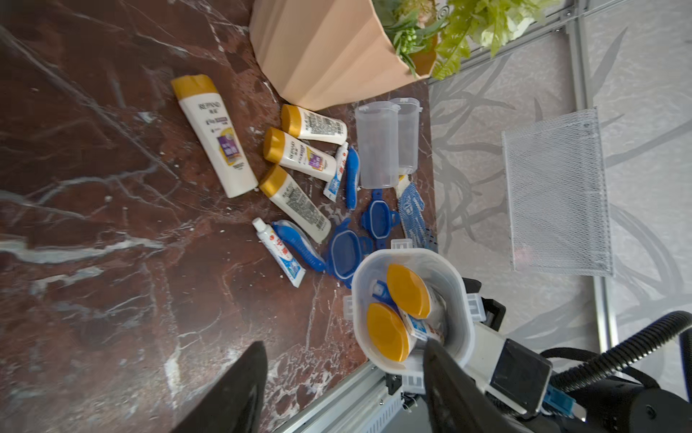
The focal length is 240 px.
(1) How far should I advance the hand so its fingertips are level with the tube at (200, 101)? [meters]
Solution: 0.206 m along the approach axis.
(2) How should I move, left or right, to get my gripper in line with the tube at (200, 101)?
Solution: Looks like left.
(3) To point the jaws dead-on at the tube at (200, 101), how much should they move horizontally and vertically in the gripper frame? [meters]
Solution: You'd move 0.145 m left and 0.074 m up.
